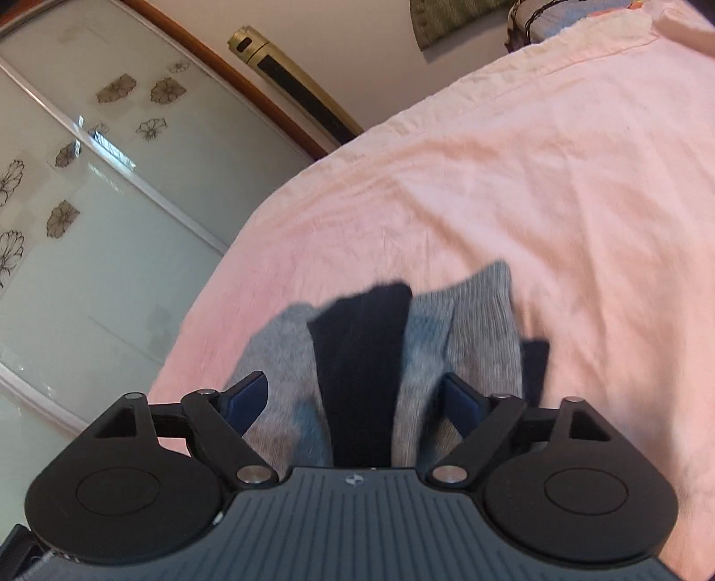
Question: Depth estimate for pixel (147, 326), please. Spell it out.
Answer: eight hundred ninety-four millimetres

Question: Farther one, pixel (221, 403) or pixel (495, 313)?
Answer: pixel (495, 313)

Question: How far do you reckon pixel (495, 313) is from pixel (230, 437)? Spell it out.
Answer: one hundred thirty-one millimetres

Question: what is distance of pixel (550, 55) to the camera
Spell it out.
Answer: three hundred nine millimetres

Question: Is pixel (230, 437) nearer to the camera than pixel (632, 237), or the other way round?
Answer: pixel (230, 437)

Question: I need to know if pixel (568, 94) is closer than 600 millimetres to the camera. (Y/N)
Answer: Y

